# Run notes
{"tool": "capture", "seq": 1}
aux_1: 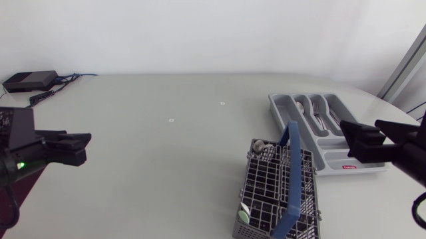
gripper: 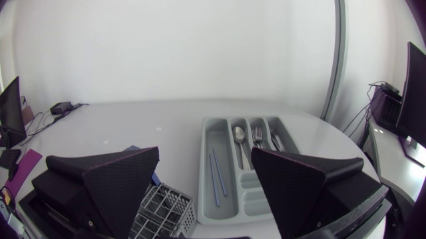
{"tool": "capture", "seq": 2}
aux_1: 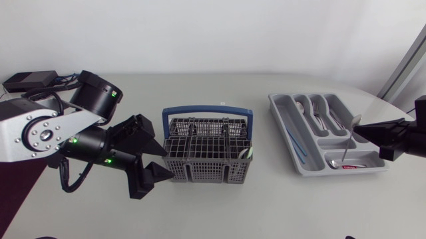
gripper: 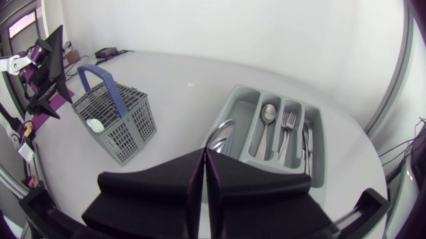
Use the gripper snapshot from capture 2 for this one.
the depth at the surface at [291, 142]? about 13.5 inches
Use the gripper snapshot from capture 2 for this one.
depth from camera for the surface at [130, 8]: about 29.8 inches
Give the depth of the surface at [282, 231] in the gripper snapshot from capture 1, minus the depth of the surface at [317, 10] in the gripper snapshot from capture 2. -12.6 inches
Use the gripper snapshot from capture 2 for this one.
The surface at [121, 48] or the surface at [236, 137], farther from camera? the surface at [121, 48]
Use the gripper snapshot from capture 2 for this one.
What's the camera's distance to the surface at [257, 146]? about 13.6 inches
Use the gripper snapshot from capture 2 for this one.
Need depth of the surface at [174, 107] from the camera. about 18.7 inches
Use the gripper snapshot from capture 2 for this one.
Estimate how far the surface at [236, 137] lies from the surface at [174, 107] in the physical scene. about 8.6 inches
